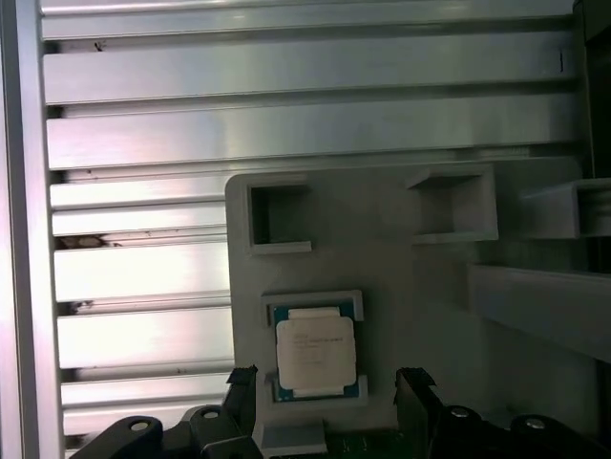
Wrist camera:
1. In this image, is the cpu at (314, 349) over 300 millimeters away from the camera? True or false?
false
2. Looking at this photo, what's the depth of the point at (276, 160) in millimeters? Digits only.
231
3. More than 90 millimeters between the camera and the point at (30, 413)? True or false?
true
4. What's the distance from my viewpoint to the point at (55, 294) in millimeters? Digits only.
226
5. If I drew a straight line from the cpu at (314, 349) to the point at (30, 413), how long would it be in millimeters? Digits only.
176
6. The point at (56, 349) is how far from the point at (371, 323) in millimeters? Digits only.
190
